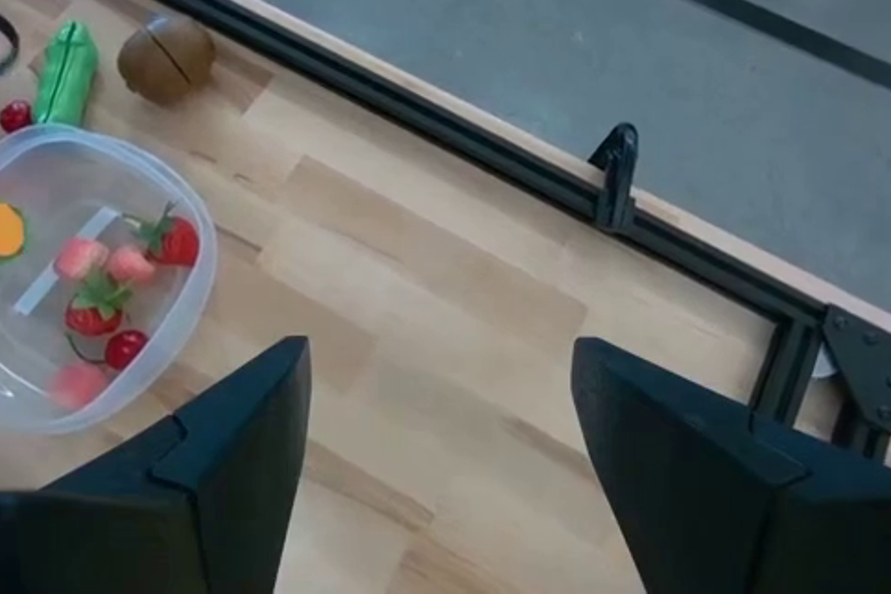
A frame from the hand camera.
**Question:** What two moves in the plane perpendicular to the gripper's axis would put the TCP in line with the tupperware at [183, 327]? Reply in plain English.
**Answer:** To line the gripper up with the tupperware at [183, 327] in its own frame, it should move 13.7 centimetres to the left and 10.0 centimetres down.

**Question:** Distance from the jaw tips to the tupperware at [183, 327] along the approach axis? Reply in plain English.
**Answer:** To be level with the tupperware at [183, 327], the gripper must still advance 21.3 centimetres.

